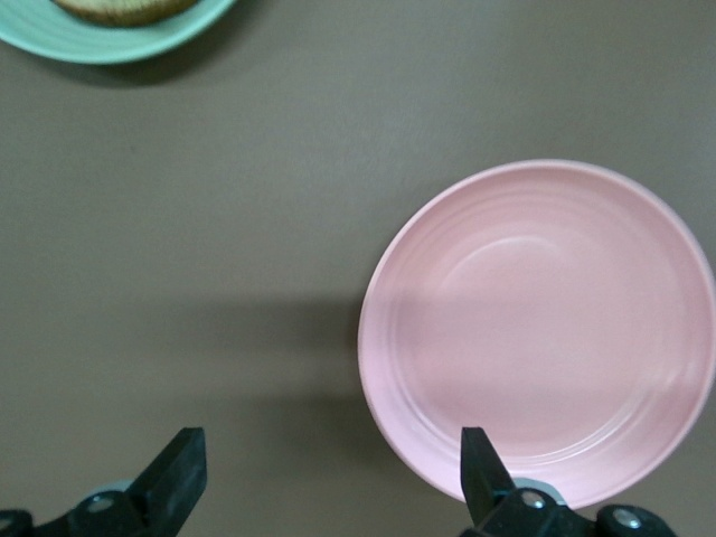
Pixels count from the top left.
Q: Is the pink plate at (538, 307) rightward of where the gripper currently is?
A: yes
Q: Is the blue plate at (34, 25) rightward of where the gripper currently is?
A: no
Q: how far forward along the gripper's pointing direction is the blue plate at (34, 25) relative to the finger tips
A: 8.3 centimeters
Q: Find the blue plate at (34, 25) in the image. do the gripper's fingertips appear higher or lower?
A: lower
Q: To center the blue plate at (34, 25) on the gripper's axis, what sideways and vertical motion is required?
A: 16.5 centimeters left, 18.8 centimeters up
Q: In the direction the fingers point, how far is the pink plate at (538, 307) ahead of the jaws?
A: 9.6 centimeters
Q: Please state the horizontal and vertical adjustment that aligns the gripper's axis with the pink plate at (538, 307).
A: 11.5 centimeters right, 3.4 centimeters up
